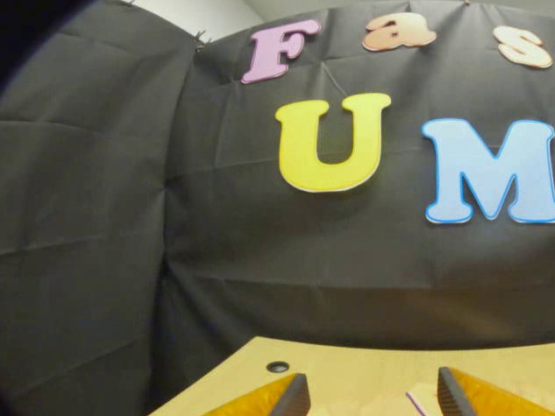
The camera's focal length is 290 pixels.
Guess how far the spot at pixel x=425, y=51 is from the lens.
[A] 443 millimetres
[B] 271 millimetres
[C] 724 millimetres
C
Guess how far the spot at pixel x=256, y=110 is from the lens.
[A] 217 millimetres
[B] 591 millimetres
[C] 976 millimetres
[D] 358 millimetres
C
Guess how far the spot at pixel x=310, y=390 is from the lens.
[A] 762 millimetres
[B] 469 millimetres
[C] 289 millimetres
B
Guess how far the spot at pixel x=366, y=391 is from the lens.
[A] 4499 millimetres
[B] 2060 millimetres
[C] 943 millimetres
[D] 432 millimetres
D
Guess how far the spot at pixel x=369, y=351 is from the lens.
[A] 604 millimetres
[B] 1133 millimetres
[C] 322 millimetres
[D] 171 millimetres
A
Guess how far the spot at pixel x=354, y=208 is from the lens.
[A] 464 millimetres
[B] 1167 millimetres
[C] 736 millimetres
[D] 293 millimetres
C
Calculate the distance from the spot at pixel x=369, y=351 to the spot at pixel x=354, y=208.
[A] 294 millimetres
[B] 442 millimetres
B
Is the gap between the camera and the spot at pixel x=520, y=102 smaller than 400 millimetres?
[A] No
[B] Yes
A
